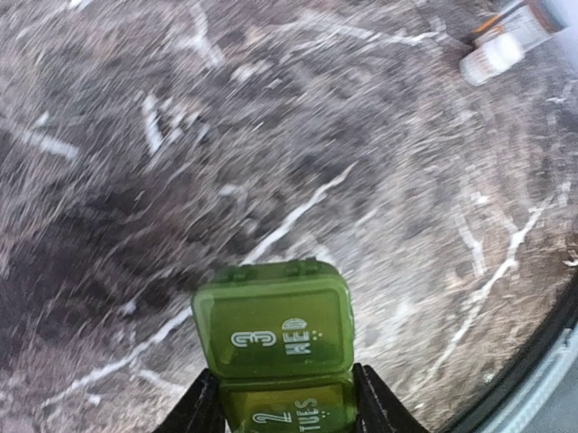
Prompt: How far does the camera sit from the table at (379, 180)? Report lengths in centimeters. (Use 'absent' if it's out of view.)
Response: 21 cm

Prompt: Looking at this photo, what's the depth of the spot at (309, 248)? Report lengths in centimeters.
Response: 19 cm

